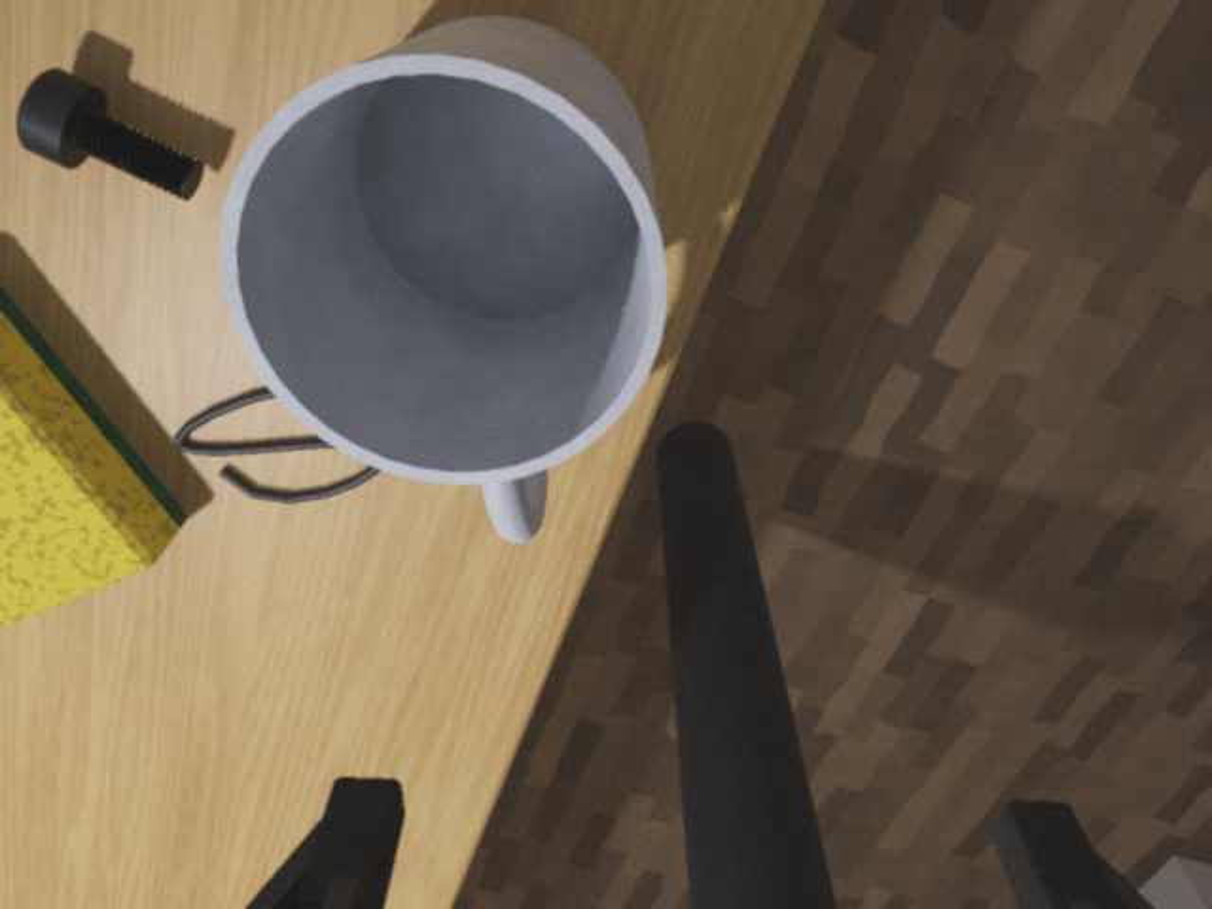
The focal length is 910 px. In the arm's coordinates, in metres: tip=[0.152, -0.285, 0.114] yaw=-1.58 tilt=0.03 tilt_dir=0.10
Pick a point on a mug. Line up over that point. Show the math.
Mug: at (453, 258)
Spot straight below the gripper: (652, 304)
Gap right in the picture ~ -0.057 m
Gap up in the picture ~ 0.012 m
Picture right, in the arm's axes = (cos(yaw), sin(yaw)) = (cos(-1.58), sin(-1.58)) = (-0.009, -1.000)
Picture up, in the arm's axes = (-sin(yaw), cos(yaw)) = (1.000, -0.009)
Move = gap right * picture right + gap up * picture up = -0.057 * (-0.009, -1.000) + 0.012 * (1.000, -0.009) = (0.013, 0.057) m
Goal = tip + move = (0.152, -0.285) + (0.013, 0.057) = (0.165, -0.228) m
Distance to move = sqrt(0.013**2 + 0.057**2) = 0.058 m
Lined up to begin with (within 0.02 m)? 0.058 >= 0.02, so no
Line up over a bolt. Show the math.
Bolt: at (84, 129)
Spot straight below the gripper: (652, 304)
Gap right in the picture ~ -0.148 m
Gap up in the picture ~ 0.047 m
Picture right, in the arm's axes = (cos(yaw), sin(yaw)) = (cos(-1.58), sin(-1.58)) = (-0.009, -1.000)
Picture up, in the arm's axes = (-sin(yaw), cos(yaw)) = (1.000, -0.009)
Move = gap right * picture right + gap up * picture up = -0.148 * (-0.009, -1.000) + 0.047 * (1.000, -0.009) = (0.048, 0.148) m
Goal = tip + move = (0.152, -0.285) + (0.048, 0.148) = (0.200, -0.137) m
Distance to move = sqrt(0.048**2 + 0.148**2) = 0.156 m
Lined up to begin with (within 0.02 m)? 0.156 >= 0.02, so no
